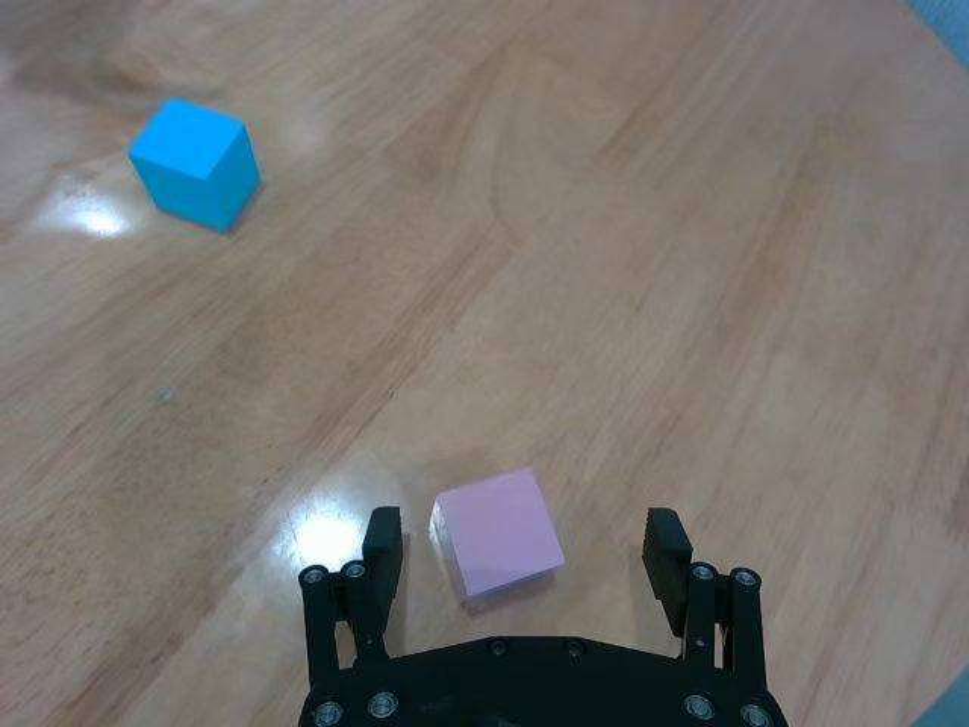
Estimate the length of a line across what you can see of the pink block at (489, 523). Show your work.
Actual size ≈ 3.0 cm
Opposite edges: (474, 482), (512, 585)
Size in the image = sqrt((512 - 474)^2 + (585 - 482)^2) = 110 px
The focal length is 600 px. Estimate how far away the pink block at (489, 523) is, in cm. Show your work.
Depth = focal length * actual size / size in the image = 600 * 3.0 / 110 = 16.4 cm
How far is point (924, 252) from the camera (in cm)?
28.0
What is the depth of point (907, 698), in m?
0.194
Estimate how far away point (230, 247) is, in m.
0.231
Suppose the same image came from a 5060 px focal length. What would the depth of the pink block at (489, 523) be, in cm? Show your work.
Depth = focal length * actual size / size in the image = 5060 * 3.0 / 110 = 138.0 cm
